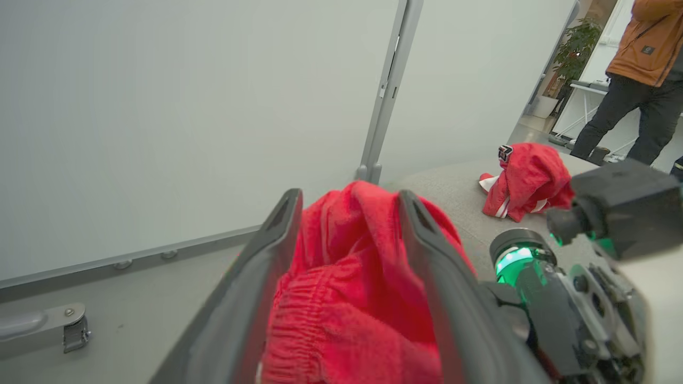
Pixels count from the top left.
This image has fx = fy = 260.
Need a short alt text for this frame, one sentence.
Wrist-camera view of a robot gripper at a piece of red fabric, with a person standing in the background.

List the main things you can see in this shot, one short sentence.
Gripper fingers, red fabric items, pale panels, part of a robot arm with a green light, a plant and a person in the background.

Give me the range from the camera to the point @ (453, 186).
approx. 23 inches

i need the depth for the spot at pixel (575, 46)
approx. 124 inches

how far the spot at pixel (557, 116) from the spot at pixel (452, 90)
approx. 137 inches

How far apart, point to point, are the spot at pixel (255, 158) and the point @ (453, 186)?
approx. 19 inches

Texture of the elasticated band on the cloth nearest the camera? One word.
Gathered

